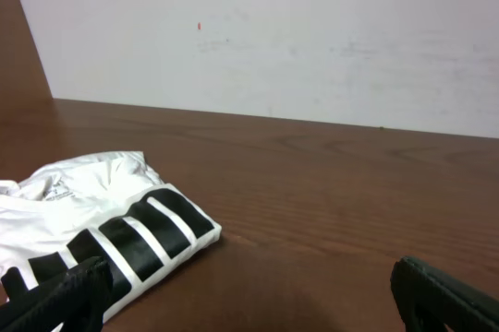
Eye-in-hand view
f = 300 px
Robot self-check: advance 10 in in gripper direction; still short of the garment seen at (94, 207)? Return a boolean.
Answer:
False
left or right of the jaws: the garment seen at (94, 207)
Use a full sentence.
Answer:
Measured against the claw, the garment seen at (94, 207) lies left.
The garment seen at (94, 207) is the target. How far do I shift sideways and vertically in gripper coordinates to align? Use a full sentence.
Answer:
The sideways and vertical offset from the gripper's axis to the garment seen at (94, 207) is 6.4 in left and 3.9 in down.
